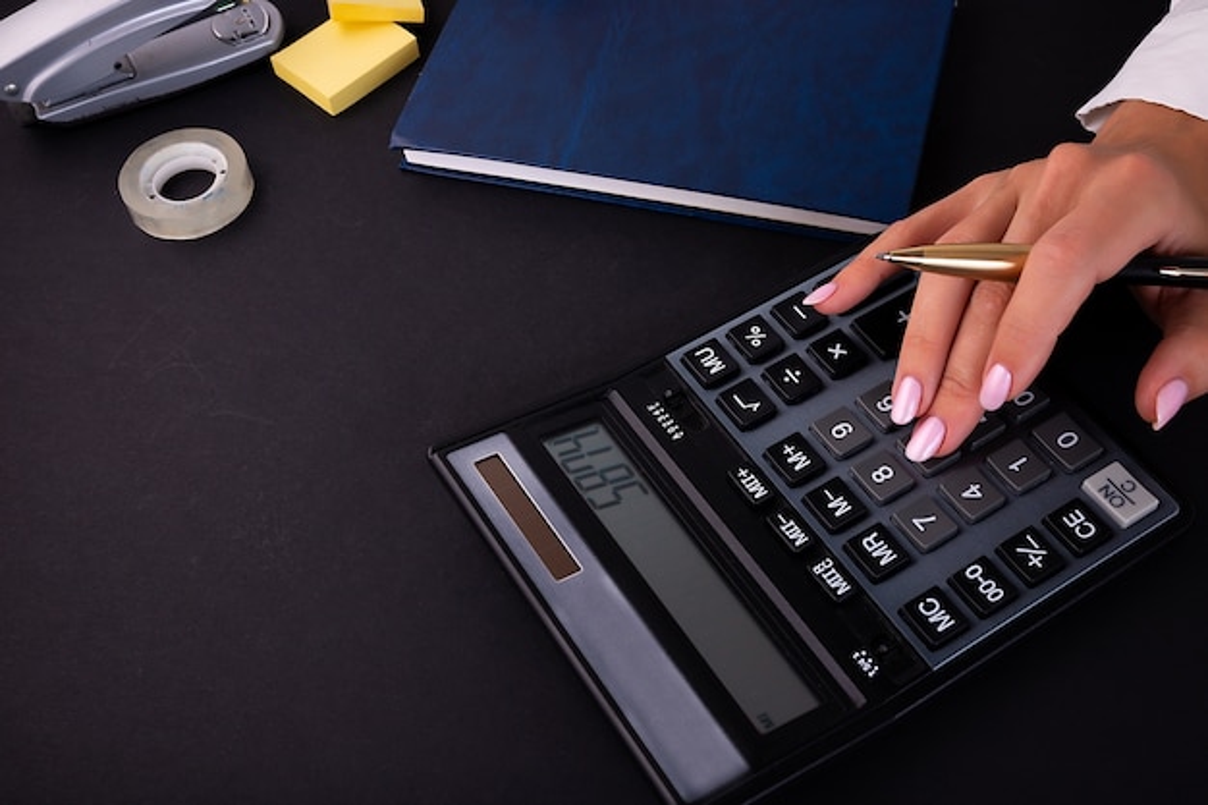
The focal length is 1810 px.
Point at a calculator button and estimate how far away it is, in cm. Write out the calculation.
Pixel: (1031, 556)
Edge pixels: (1004, 543), (1058, 570)
Apparent span = sqrt((1058 - 1004)^2 + (570 - 543)^2) = 60 px
True span ≈ 1.8 cm
Distance = focal length * true span / apparent span = 1810 * 1.8 / 60 = 54.3 cm
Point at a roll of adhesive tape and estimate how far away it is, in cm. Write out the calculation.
Pixel: (178, 163)
Edge pixels: (122, 195), (249, 170)
Apparent span = sqrt((249 - 122)^2 + (195 - 170)^2) = 129 px
True span ≈ 4.5 cm
Distance = focal length * true span / apparent span = 1810 * 4.5 / 129 = 63.1 cm
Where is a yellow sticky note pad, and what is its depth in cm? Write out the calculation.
Pixel: (344, 60)
Edge pixels: (278, 76), (417, 45)
Apparent span = sqrt((417 - 278)^2 + (76 - 45)^2) = 142 px
True span ≈ 5.2 cm
Distance = focal length * true span / apparent span = 1810 * 5.2 / 142 = 66.3 cm
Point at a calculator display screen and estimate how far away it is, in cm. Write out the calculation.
Pixel: (684, 578)
Edge pixels: (568, 431), (792, 717)
Apparent span = sqrt((792 - 568)^2 + (717 - 431)^2) = 363 px
True span ≈ 10.7 cm
Distance = focal length * true span / apparent span = 1810 * 10.7 / 363 = 53.4 cm
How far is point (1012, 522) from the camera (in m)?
0.54
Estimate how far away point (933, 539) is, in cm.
53.1
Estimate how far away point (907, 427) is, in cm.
55.7
